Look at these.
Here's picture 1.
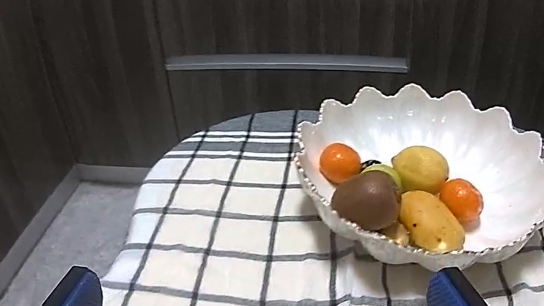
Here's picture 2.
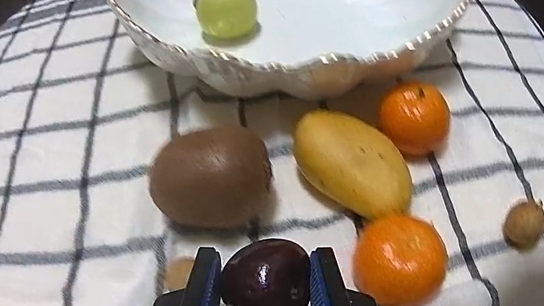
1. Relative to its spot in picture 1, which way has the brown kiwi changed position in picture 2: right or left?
left
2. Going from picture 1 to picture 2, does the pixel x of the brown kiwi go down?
yes
